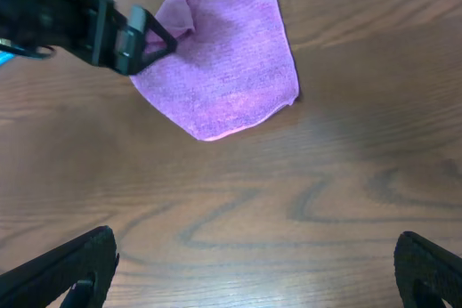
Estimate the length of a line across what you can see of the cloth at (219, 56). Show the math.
Physical span ≈ 22.9 cm
Opposite edges: (133, 80), (286, 38)
Span in pixels = √((286 - 133)² + (80 - 38)²) = 159 px
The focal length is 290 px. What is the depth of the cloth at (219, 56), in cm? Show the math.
Depth = focal length × physical span / span in pixels = 290 × 22.9 / 159 = 41.8 cm
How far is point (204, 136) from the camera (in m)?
0.381
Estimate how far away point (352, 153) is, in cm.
33.6
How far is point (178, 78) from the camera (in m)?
0.419
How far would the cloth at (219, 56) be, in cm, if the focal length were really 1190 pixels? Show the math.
Depth = focal length × physical span / span in pixels = 1190 × 22.9 / 159 = 171.4 cm
